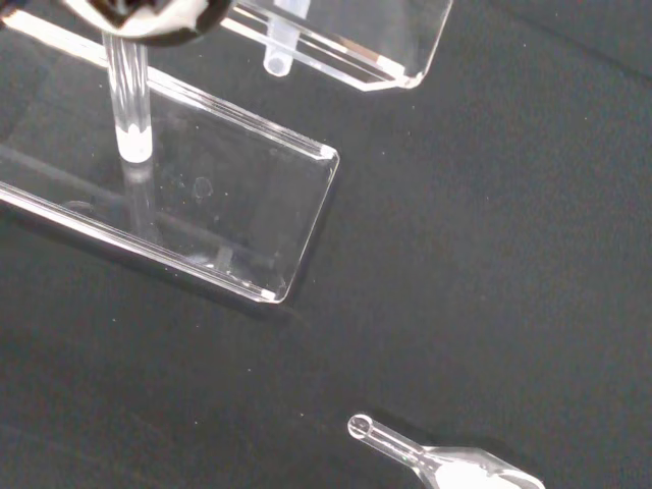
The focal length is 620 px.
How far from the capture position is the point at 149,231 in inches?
12.31

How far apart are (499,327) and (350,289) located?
0.085 m

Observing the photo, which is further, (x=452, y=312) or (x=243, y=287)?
(x=452, y=312)

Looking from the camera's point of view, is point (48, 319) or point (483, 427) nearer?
point (48, 319)

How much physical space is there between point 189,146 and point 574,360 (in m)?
0.240

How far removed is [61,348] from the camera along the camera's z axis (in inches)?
11.27

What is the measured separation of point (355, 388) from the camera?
1.023 ft

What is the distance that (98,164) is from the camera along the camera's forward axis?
1.044 feet

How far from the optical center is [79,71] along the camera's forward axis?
1.093ft

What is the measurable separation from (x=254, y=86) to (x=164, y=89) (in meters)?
0.050

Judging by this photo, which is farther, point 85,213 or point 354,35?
point 85,213

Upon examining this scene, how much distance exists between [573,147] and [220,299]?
0.794ft

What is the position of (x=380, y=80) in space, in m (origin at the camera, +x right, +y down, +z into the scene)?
(0.013, -0.040, 0.153)

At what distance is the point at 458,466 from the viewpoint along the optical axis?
29.5cm

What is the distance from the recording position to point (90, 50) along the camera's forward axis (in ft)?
1.111

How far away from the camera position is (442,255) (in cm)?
34.8

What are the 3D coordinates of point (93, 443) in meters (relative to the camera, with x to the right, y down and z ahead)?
(-0.104, 0.087, 0.277)

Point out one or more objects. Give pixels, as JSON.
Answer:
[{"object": "clear scoop", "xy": [438, 464]}]
